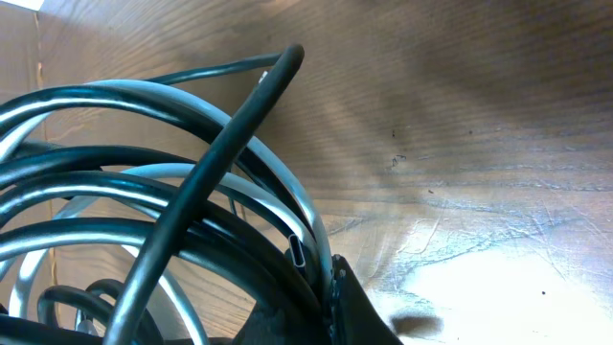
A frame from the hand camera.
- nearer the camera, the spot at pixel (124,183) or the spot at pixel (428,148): spot at pixel (124,183)
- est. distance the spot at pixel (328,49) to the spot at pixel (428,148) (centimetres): 10.9
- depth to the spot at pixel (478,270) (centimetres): 18.0
